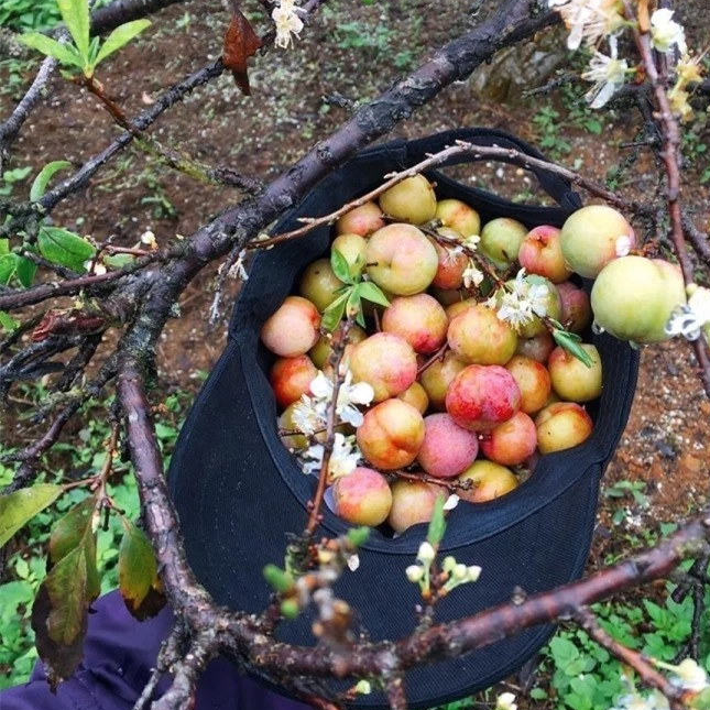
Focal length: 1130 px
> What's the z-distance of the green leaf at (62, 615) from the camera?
17.6 in
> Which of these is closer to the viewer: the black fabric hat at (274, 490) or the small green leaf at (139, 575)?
the small green leaf
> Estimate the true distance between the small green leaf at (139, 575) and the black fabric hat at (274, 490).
4.3 in
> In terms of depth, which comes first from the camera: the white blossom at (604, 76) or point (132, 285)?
the white blossom at (604, 76)
